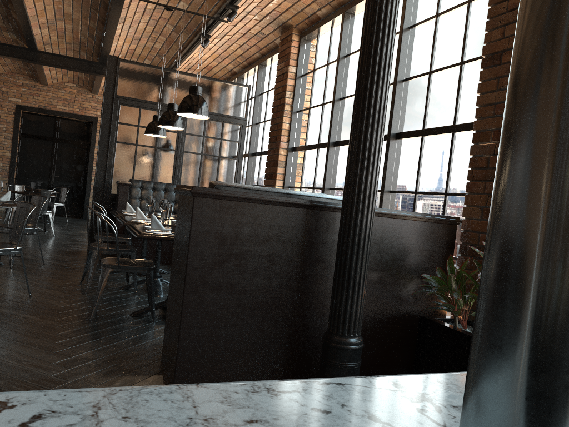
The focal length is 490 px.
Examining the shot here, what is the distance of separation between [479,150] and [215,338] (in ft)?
7.27

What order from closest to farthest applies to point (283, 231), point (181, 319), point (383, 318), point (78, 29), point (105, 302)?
point (181, 319), point (283, 231), point (383, 318), point (105, 302), point (78, 29)

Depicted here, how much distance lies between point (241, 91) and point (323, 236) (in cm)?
598

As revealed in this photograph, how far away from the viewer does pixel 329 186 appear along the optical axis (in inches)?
232

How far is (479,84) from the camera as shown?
11.6ft

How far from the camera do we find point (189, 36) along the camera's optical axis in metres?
7.82

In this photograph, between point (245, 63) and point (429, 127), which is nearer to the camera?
point (429, 127)

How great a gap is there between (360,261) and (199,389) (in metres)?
2.38

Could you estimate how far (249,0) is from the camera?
6224 mm

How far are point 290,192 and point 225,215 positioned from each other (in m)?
0.54

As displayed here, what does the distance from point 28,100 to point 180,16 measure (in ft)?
25.6

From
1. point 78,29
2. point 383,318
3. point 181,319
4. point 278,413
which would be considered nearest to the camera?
point 278,413

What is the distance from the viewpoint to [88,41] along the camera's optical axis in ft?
29.5

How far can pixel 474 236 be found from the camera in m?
3.46

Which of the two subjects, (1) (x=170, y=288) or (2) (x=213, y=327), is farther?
(1) (x=170, y=288)

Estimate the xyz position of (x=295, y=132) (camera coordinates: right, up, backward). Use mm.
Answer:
(154, 1156, -6997)

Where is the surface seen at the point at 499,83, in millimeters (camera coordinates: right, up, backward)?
(1476, 889, -3377)

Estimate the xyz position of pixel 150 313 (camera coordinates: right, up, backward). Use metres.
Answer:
(-1.19, -0.89, -4.38)

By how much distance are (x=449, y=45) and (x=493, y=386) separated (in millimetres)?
4402

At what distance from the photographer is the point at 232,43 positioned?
8.45 m

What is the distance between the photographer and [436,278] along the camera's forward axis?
10.2 feet

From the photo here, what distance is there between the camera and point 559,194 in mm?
250

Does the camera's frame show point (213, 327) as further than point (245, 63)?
No
